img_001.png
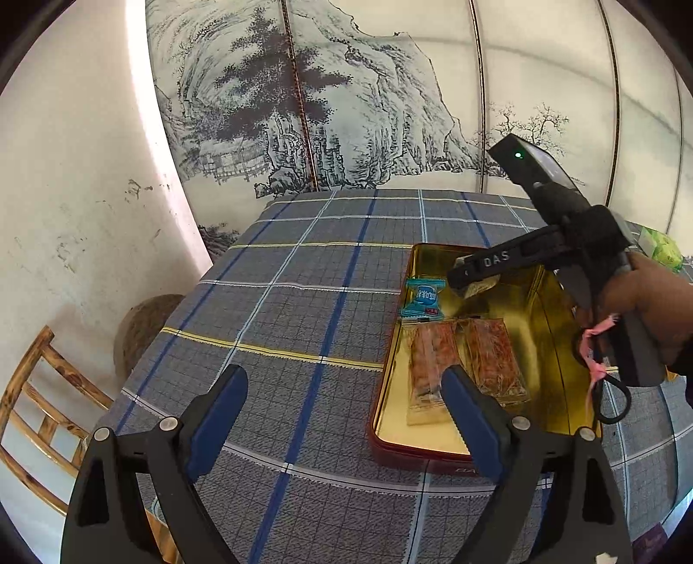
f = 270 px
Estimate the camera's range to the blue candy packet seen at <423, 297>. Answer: approx. 266 mm
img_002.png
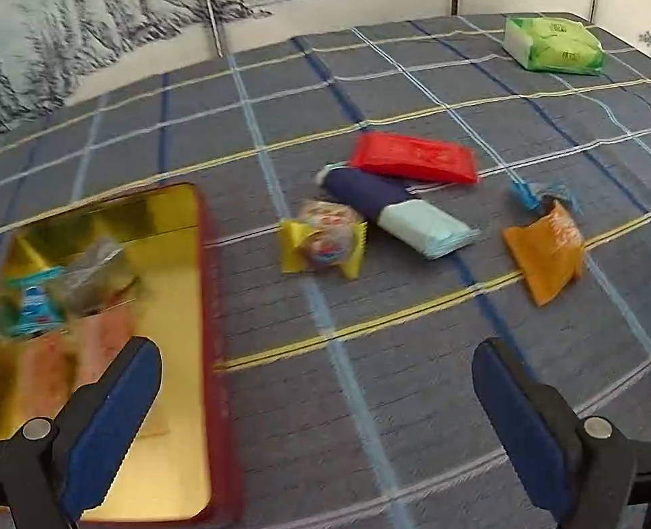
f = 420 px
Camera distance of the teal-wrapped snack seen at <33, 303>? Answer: approx. 262 mm
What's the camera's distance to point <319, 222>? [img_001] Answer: approx. 500 mm
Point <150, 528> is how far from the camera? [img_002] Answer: approx. 154 mm
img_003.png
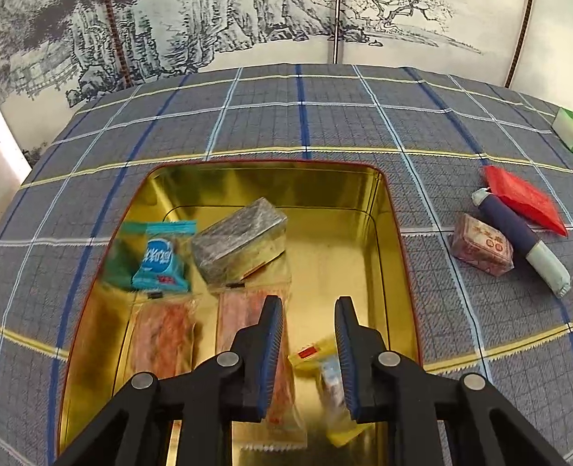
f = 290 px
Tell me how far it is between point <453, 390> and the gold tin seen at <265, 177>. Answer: approx. 179 mm
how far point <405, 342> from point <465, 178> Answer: approx. 208 mm
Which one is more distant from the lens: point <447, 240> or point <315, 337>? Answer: point <447, 240>
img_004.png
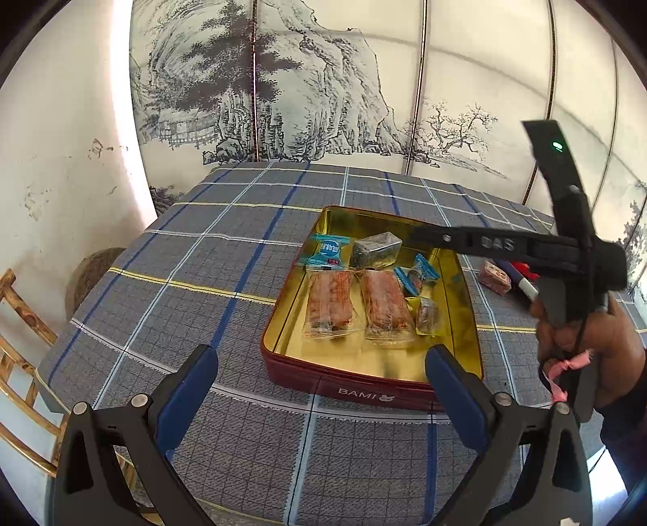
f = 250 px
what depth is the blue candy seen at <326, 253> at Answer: approx. 298 mm
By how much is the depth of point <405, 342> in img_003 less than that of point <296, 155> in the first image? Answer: 553 mm
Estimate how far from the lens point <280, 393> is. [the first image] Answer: approx. 227 mm
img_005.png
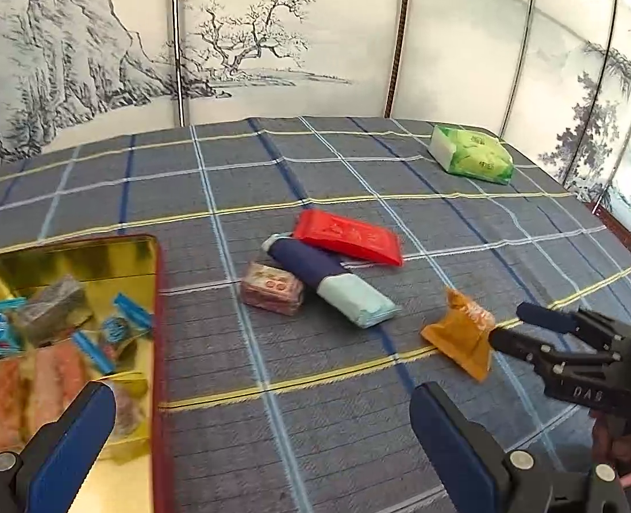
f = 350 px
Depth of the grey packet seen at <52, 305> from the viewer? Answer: approx. 210 mm
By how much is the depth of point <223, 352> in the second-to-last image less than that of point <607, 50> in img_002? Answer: 321 mm
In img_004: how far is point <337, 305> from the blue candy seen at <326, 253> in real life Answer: approx. 84 mm
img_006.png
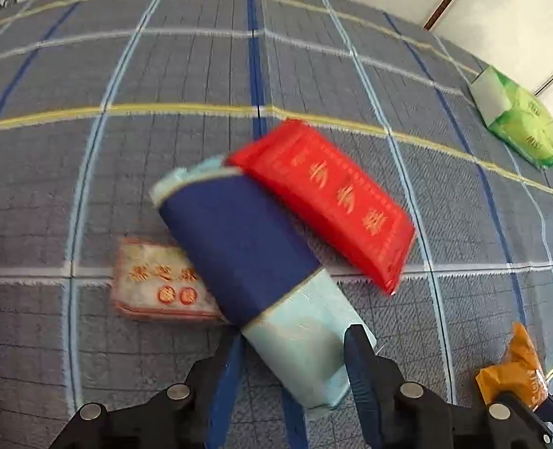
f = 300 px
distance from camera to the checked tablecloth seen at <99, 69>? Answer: approx. 183 mm
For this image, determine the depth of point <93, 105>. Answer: approx. 168 mm
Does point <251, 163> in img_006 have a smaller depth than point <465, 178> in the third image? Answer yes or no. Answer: yes
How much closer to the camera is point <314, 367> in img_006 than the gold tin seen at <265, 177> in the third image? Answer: 101 mm
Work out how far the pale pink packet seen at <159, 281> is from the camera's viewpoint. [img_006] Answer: approx. 112 mm
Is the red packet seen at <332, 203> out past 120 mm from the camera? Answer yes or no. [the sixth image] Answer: yes
